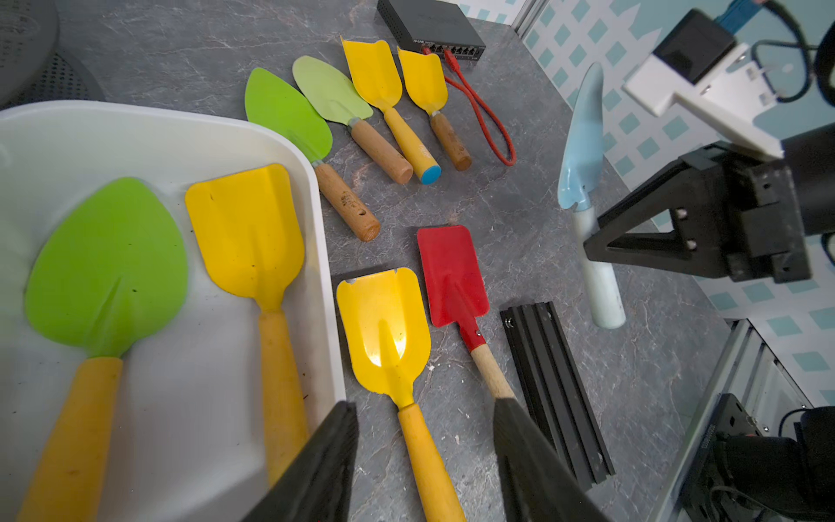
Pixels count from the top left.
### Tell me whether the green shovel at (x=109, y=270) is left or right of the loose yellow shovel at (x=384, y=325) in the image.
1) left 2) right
1

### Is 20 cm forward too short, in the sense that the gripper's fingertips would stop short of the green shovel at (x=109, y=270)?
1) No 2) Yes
1

